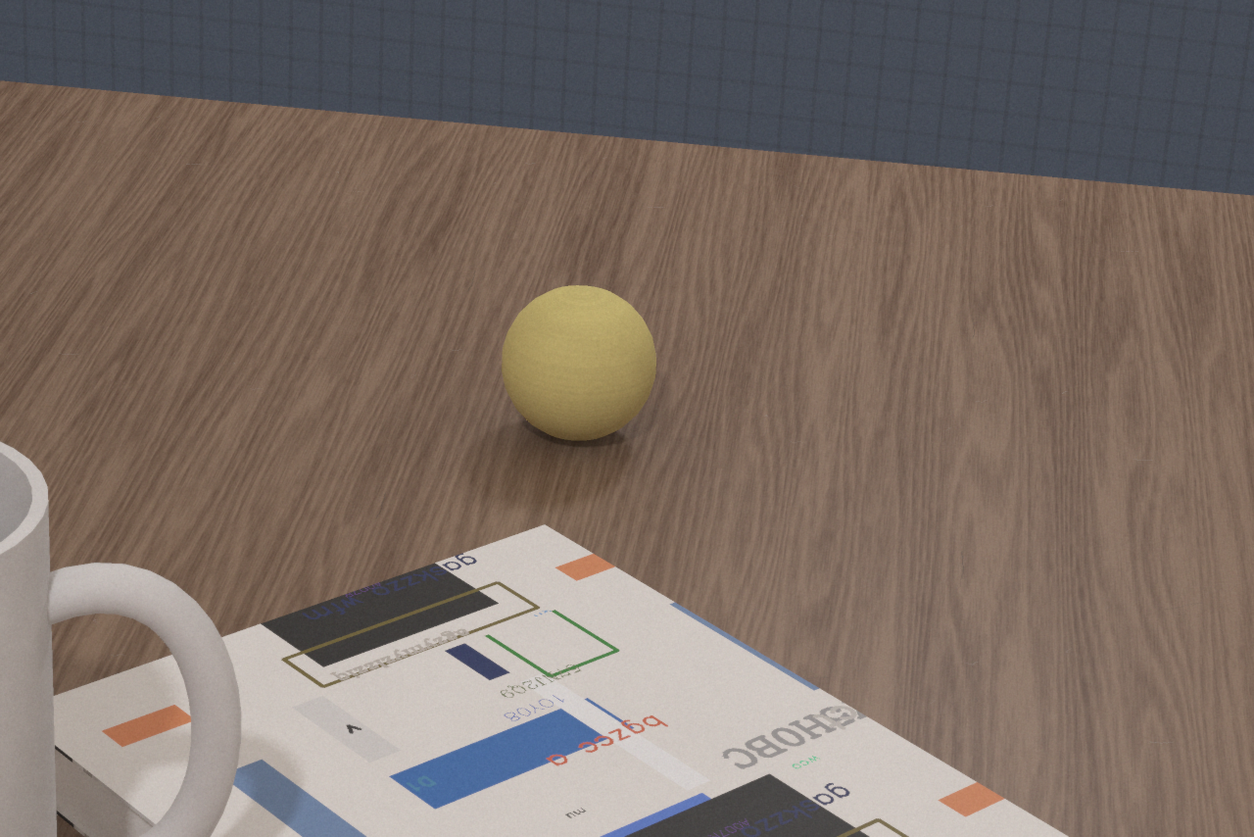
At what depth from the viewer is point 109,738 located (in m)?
0.717

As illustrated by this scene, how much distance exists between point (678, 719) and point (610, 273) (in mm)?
297

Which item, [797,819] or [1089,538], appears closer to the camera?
[797,819]

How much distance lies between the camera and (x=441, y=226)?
1.039 metres

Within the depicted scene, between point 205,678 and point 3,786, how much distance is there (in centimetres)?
4.4

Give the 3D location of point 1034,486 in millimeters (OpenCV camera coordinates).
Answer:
(112, 19, 894)

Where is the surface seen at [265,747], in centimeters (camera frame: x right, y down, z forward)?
(-7.9, 7.2, 71.8)

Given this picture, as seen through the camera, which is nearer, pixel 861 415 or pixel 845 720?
pixel 845 720

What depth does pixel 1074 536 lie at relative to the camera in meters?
0.869

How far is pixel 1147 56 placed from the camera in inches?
123.59

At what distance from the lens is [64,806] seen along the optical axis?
2.366ft

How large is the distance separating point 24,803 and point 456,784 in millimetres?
112

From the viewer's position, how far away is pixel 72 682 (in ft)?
2.535

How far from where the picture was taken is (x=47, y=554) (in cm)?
62.2

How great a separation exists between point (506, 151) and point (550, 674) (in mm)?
380

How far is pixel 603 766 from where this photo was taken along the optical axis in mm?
718

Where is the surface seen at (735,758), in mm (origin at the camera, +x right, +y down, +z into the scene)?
(24, 75, 724)

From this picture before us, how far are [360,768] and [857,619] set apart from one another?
16.2cm

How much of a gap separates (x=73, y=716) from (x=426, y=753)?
3.12 inches

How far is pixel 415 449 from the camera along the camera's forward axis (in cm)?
89.4

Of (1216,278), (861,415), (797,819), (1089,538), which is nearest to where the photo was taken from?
(797,819)

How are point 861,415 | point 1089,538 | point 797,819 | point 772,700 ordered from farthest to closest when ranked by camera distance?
1. point 861,415
2. point 1089,538
3. point 772,700
4. point 797,819
